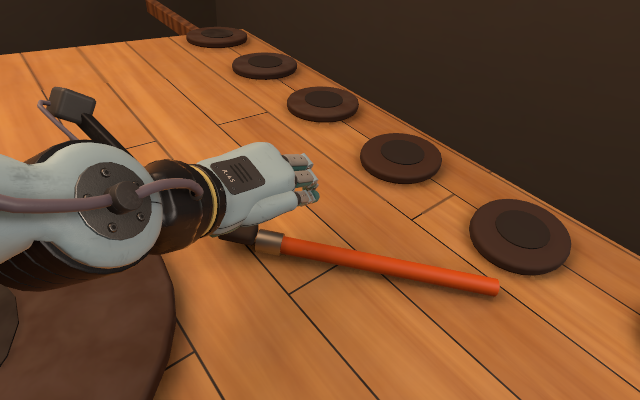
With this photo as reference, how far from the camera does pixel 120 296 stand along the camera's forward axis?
0.36m

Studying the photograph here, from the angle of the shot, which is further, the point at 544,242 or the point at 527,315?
the point at 544,242

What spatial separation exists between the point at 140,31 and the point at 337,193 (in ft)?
7.12

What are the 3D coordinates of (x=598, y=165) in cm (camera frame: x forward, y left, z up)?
(71.6, -54.5, 6.8)

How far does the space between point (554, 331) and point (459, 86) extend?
632 millimetres

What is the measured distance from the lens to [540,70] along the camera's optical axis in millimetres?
735

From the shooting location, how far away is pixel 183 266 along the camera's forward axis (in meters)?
0.42

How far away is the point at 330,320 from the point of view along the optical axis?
39.0 cm

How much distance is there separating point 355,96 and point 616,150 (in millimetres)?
507

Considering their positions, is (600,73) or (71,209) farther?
(600,73)

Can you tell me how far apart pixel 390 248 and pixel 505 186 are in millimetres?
278

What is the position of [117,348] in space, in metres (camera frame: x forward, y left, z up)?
(0.321, 0.178, -0.130)

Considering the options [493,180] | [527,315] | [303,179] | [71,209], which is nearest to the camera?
[71,209]

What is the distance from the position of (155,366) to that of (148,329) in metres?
0.04

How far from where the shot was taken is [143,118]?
656mm

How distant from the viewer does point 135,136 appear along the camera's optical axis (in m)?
0.61

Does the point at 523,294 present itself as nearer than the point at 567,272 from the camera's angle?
Yes

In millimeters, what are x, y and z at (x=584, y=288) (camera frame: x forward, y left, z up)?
(466, -337, -113)

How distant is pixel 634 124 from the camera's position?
0.65 meters

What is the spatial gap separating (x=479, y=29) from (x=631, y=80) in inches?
11.85

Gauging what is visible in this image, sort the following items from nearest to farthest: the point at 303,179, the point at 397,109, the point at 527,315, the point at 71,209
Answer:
the point at 71,209 < the point at 303,179 < the point at 527,315 < the point at 397,109

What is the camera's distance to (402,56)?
0.97 meters

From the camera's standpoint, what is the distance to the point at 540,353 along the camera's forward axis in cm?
38.9
